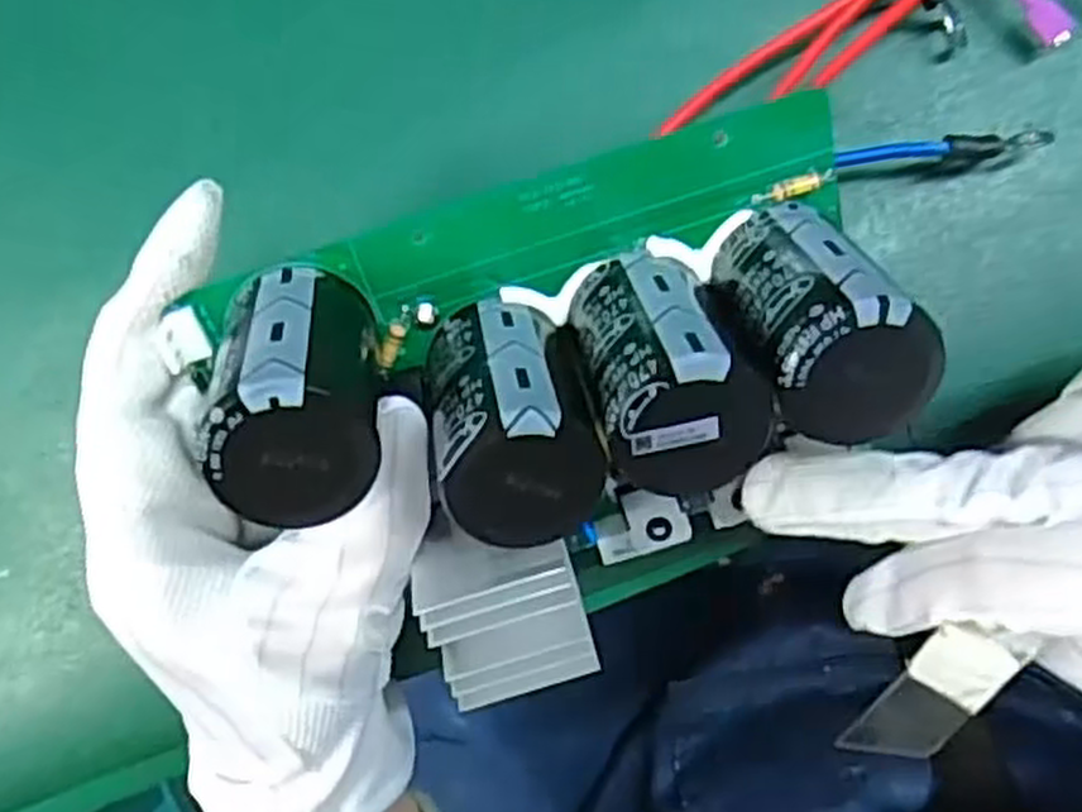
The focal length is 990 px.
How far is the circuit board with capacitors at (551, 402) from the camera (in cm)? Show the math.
Opposite edges: (257, 529), (919, 308)
Actual size ≈ 16.3 cm
Size in the image = √((919 - 257)² + (529 - 308)²) = 698 px
Distance = focal length × actual size / size in the image = 990 × 16.3 / 698 = 23.1 cm
